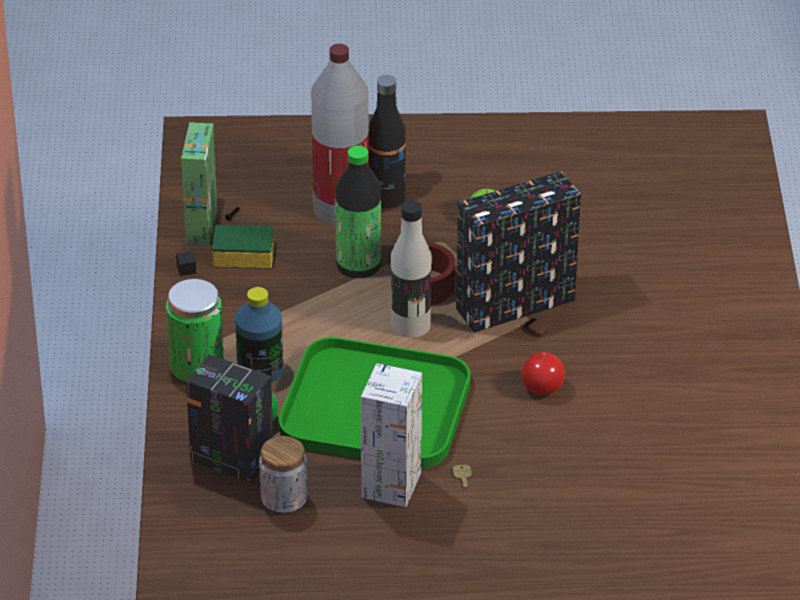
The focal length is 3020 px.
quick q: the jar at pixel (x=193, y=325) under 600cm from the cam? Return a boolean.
True
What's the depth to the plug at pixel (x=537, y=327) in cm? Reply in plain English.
Maybe 457cm.
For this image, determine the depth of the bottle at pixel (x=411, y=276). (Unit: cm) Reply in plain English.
Around 449cm.
